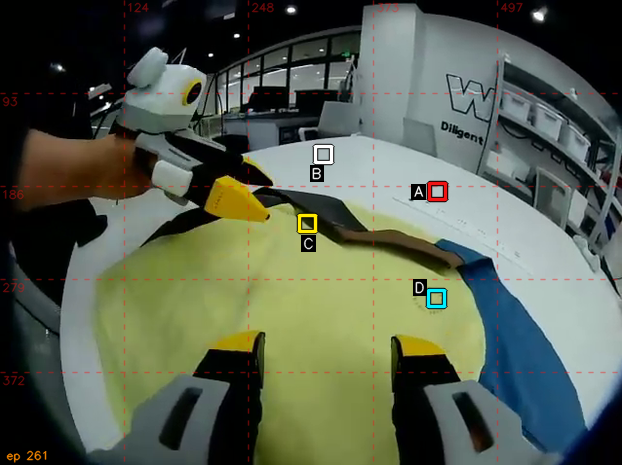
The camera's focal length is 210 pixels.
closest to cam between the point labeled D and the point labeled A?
point labeled D
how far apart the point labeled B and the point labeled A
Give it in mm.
326
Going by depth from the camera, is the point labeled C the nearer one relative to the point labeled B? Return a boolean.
true
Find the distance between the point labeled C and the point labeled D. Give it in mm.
168
